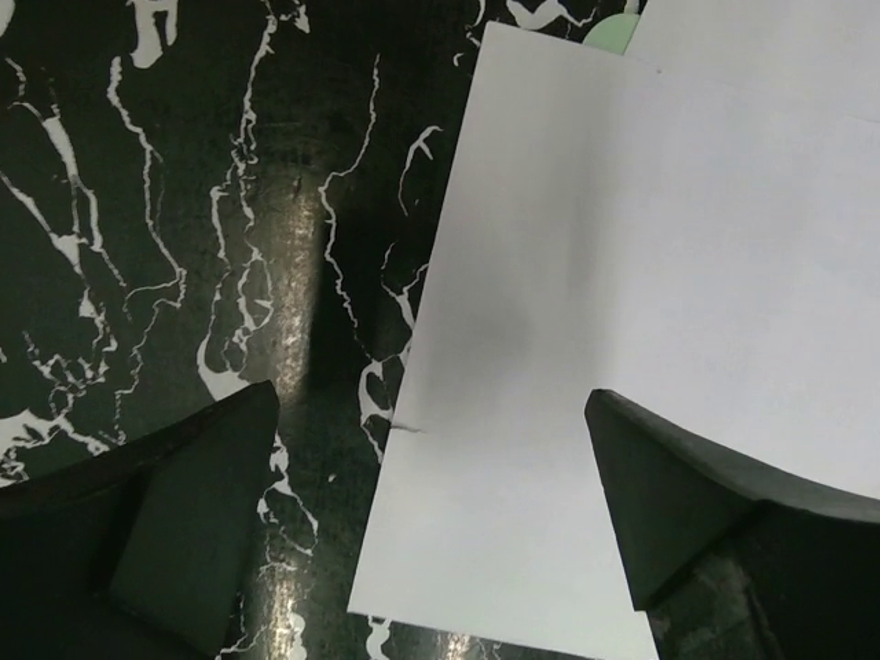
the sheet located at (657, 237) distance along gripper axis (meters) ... 0.051
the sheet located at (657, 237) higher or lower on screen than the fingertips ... higher
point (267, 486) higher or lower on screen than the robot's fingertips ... lower
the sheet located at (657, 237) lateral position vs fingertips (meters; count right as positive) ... 0.069
